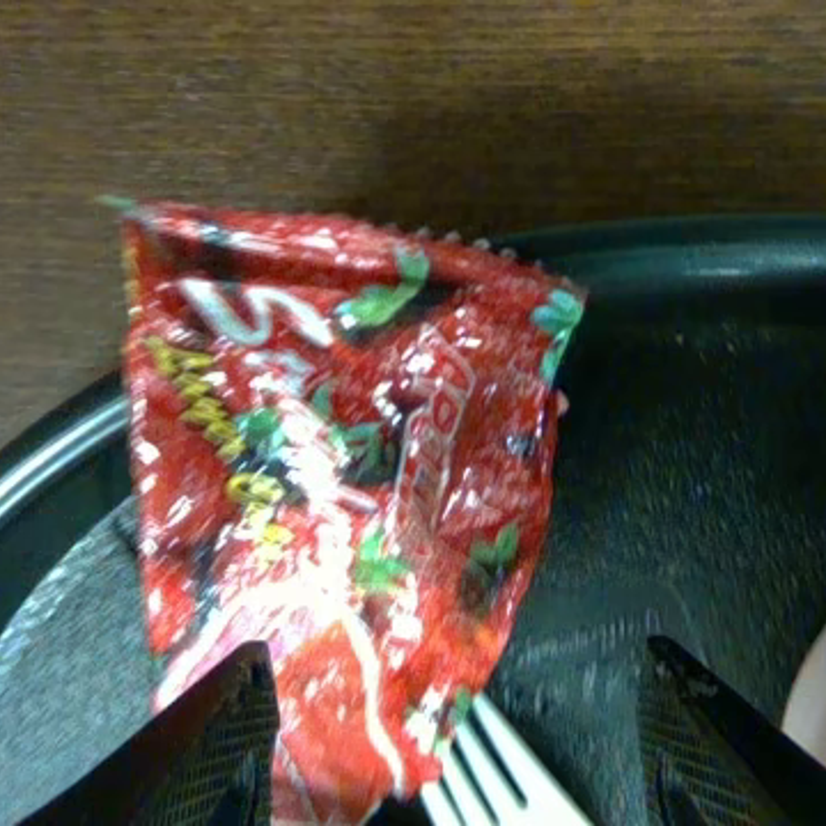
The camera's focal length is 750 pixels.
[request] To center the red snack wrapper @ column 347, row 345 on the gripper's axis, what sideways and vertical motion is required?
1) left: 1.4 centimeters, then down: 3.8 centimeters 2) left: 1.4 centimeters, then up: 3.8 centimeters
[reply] 2) left: 1.4 centimeters, then up: 3.8 centimeters
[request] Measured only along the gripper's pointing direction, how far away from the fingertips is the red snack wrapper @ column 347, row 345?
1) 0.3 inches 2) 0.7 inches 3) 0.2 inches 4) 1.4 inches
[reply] 2) 0.7 inches
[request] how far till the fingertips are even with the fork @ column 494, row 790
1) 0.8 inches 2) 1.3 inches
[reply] 1) 0.8 inches
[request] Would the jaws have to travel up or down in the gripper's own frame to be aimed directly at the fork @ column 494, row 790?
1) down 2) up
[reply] 1) down
